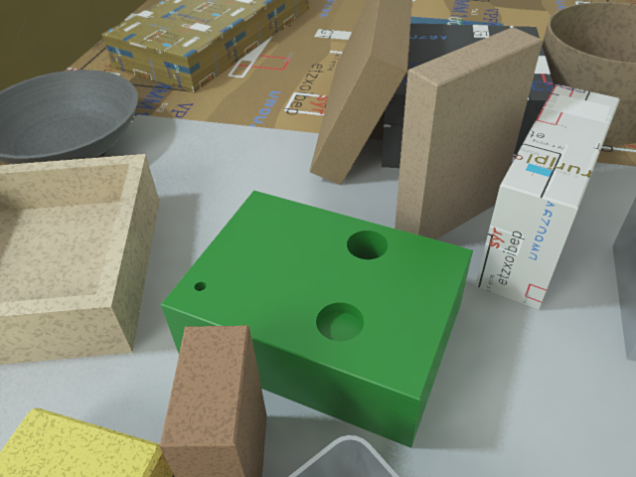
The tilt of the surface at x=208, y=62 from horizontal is 90°.
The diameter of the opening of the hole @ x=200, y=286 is 0.2 in.
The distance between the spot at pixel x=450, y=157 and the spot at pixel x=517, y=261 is 2.5 in.
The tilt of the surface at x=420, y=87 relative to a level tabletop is 90°.
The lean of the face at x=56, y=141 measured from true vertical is 90°.
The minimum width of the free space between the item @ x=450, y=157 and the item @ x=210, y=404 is 5.1 in.
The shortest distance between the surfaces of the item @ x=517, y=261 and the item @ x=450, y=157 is 0.3 in.
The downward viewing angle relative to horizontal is 45°.
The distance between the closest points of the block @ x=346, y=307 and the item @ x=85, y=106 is 5.0 in.
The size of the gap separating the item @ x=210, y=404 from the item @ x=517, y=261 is 5.2 in.
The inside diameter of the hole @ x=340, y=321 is 0.8 in.
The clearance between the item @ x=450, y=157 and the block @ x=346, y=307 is 1.1 in.
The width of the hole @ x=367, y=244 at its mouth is 0.8 in.
